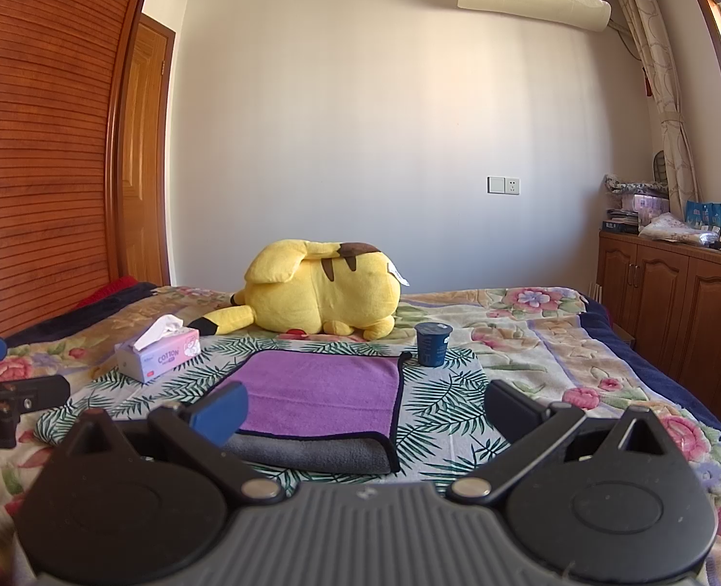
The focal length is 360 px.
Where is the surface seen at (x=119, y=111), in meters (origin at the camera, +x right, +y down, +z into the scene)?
(-0.760, -0.574, 0.828)

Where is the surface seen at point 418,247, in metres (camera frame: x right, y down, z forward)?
(0.282, -0.220, 1.729)

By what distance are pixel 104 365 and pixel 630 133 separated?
2356mm

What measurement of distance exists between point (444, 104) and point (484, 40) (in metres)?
0.457

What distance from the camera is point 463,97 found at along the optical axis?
1.527 m

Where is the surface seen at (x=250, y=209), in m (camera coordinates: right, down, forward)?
(-0.586, -0.445, 1.809)

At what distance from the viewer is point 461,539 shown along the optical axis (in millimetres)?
43

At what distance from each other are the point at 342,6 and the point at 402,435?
204.8 centimetres

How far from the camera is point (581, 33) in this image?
130.1 cm

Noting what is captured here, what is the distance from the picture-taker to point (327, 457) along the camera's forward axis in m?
0.332

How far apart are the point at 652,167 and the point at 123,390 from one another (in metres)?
2.351

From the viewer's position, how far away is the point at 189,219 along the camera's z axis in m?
1.874

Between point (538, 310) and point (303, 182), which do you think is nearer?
point (538, 310)

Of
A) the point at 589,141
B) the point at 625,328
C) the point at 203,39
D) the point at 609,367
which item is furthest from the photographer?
the point at 203,39

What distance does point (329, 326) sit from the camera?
0.805 meters

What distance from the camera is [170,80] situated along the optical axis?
1657 millimetres

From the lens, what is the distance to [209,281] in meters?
1.943

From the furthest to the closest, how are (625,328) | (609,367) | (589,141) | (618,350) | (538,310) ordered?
(589,141), (625,328), (538,310), (618,350), (609,367)

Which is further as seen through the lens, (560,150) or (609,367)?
(560,150)

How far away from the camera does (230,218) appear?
1836 mm

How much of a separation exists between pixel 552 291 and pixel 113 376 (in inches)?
44.35

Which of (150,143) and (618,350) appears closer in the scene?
(618,350)

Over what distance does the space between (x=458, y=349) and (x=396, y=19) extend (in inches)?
68.51
